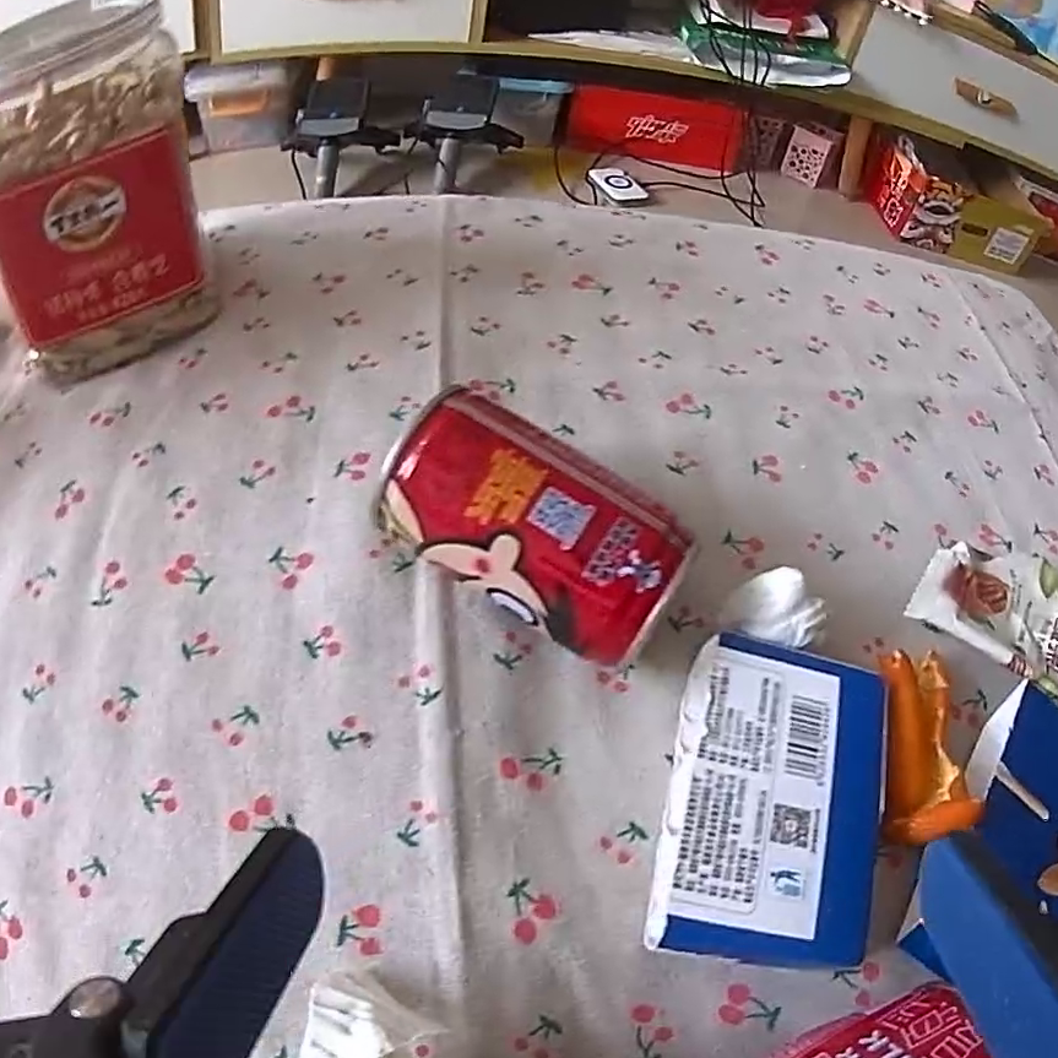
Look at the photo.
Prompt: If a tool sweeps the white label near <761, 780> leftward in the camera image, does the white label near <761, 780> get closer to the red label near <101, 238>?
Options: yes | no
Response: yes

Prompt: When a scanner sweeps this picture from top to bottom, does it reach the red can near <510, 509> later than the red label near <101, 238>?
Options: no | yes
Response: yes

Prompt: If objects were handed over in order from the top of the image to the bottom, which of the white label near <761, 780> or the red can near <510, 509> would be handed over last?
Options: the white label | the red can
Response: the white label

Prompt: Treated as a south-up map, would the red label near <101, 238> lie to the north of the white label near <761, 780>?
Options: yes | no
Response: no

Prompt: Sweeping your eyes across the image from left to right, which do you reach first, the red label near <101, 238> or the red can near <510, 509>?
Options: the red label | the red can
Response: the red label

Prompt: Moving the white label near <761, 780> only sideways to close the gap with the red can near <510, 509>, does it go left or right?
Options: right | left
Response: left

